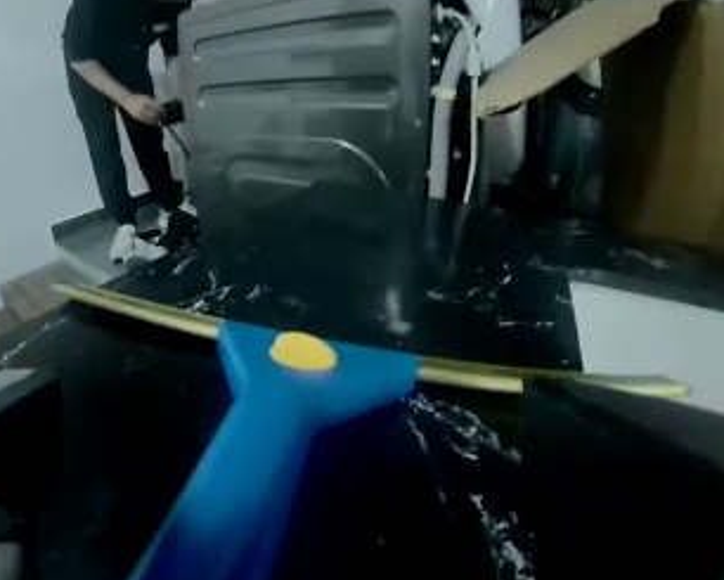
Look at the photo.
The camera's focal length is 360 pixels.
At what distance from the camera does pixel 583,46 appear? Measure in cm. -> I'd say 29.0 cm.
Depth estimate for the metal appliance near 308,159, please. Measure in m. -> That's 0.571 m.
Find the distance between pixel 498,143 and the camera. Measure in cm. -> Pixel 498,143 sits about 116.0 cm away.
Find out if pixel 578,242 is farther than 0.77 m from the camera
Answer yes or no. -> No
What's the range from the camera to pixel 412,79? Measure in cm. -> About 45.0 cm.
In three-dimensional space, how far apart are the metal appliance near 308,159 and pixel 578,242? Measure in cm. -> roughly 42.2 cm
